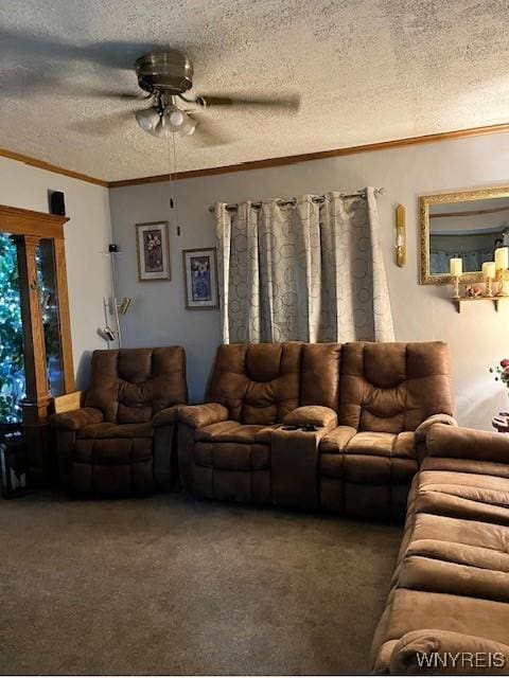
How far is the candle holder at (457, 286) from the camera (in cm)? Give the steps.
Edges: (456, 276), (456, 298)
Real size ≈ 16.5 cm
Apparent size = 298 − 276 = 22 px
Focal length ≈ 500 px
Depth = focal length × real size ÷ apparent size = 500 × 16.5 ÷ 22 = 375.0 cm
